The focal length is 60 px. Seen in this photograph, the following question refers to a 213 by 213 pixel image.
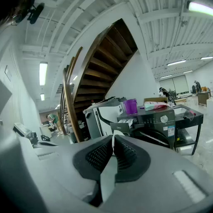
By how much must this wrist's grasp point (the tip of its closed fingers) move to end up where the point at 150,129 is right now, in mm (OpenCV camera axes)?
(386, 162, 365)

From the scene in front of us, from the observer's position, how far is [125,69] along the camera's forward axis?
1.805 metres

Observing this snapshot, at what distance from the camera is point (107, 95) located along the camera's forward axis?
2376mm

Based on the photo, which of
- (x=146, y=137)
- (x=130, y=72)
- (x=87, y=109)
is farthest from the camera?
(x=130, y=72)

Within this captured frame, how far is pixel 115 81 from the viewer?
6.821ft

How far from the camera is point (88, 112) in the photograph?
44.71 inches

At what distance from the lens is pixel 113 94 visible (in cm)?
224.9

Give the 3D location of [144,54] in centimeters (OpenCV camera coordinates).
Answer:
(121.9, -173.5, 147.0)

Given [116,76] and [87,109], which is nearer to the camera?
[87,109]

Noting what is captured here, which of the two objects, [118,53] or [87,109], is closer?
[87,109]

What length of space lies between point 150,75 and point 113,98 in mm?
1442

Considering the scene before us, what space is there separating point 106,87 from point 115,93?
35.3 centimetres

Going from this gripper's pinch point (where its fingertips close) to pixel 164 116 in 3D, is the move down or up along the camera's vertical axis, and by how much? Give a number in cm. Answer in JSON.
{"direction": "down", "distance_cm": 3.5}

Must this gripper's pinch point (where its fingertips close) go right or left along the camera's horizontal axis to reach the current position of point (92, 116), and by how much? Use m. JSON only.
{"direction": "left", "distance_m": 0.253}

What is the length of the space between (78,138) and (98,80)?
175.1 centimetres

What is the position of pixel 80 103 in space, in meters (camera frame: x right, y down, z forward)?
(-0.853, -0.098, 1.987)

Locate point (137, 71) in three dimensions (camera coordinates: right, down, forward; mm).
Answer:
(942, -1121, 1647)

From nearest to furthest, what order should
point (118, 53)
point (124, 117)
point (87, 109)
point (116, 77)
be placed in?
point (124, 117), point (87, 109), point (118, 53), point (116, 77)

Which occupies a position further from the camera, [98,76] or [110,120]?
[98,76]

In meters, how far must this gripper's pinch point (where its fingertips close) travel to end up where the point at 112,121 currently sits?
0.883

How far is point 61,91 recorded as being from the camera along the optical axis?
1.965 m

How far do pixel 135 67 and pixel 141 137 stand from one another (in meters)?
1.997

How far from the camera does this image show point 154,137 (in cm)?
43.0

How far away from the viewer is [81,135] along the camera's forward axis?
169.4 cm

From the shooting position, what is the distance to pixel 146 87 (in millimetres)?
1641

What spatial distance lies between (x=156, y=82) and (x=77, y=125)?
5.430 metres

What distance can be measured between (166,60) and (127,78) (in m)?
2.711
